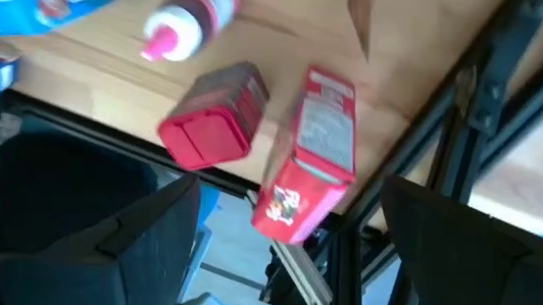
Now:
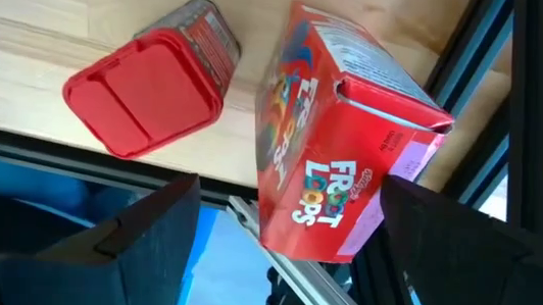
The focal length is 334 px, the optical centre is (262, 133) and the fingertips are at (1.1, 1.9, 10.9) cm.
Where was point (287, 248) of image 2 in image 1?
[263, 230]
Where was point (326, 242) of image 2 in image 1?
[284, 232]
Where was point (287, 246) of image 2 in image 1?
[263, 229]
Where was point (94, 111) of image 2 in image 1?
[174, 142]
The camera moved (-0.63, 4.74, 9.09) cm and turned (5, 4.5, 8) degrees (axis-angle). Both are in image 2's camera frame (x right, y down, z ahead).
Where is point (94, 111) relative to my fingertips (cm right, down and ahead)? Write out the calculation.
Same point in image 1: (174, 142)
Lens distortion: small
Without the rotation = (174, 142) rotated by (-5, -4.5, -8) degrees = (149, 186)
Parallax in y = 186 - 111 = 75 px
Pixels from centre = 186 - 133 = 53 px
Depth = (focal length * move down - pixels from centre * move ahead) / parallax = (334 * 4.74 - 53 * 9.09) / 75 = (1583.16 - 481.77) / 75 = 1101.39 / 75 = 14.7 cm
Right of the camera = (x - centre x) * depth / focal length = (94 - 262) * 14.7 / 334 = -7.4 cm
Down from the camera = (y - centre y) * depth / focal length = (111 - 133) * 14.7 / 334 = -1.0 cm
Offset = (right, down, depth) - fingertips = (-7.4, -1.0, 14.7) - (1.1, 1.9, 10.9) = (-8.5, -2.9, 3.8) cm
Would the fingertips close on that exact spot? no
